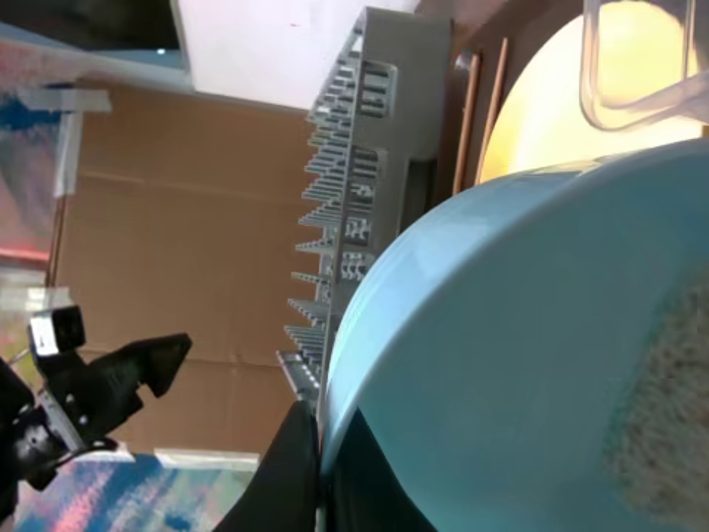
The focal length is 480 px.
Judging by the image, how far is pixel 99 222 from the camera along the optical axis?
985 mm

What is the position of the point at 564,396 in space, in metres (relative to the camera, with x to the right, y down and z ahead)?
(0.056, 0.035, 0.132)

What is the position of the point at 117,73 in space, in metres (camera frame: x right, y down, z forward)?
(-0.516, -0.420, 0.997)

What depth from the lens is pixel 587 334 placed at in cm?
12.6

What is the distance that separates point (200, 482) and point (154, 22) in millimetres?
965

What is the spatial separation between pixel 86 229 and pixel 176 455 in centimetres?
53.1

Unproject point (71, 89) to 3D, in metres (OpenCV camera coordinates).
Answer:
(-0.606, -0.379, 0.972)

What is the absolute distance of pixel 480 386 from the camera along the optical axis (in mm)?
128

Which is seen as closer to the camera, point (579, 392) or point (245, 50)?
point (579, 392)

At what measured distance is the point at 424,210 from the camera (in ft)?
1.794

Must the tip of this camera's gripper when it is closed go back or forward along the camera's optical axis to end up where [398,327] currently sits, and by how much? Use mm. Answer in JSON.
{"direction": "back", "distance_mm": 23}

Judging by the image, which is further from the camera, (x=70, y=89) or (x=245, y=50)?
(x=70, y=89)

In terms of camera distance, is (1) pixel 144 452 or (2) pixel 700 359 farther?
(1) pixel 144 452

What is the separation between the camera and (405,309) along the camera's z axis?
74 mm

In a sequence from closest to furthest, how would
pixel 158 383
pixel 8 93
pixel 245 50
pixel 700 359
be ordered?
1. pixel 700 359
2. pixel 158 383
3. pixel 245 50
4. pixel 8 93

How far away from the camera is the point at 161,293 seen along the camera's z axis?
1019 mm

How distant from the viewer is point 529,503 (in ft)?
0.444

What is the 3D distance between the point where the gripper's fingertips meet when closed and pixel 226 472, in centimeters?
110.0

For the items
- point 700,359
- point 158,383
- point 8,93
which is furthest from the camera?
point 8,93

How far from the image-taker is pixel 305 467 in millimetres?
68

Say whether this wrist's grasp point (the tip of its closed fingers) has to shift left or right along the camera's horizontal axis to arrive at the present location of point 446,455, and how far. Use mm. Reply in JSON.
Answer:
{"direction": "right", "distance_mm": 33}

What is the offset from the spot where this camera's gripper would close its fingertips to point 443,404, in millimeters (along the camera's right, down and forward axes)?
(31, 1, 31)

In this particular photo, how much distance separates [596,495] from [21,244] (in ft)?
3.668

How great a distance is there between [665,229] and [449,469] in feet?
0.256

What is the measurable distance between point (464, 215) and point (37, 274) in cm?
110.2

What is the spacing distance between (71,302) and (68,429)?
69.5 centimetres

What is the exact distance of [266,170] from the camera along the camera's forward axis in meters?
1.085
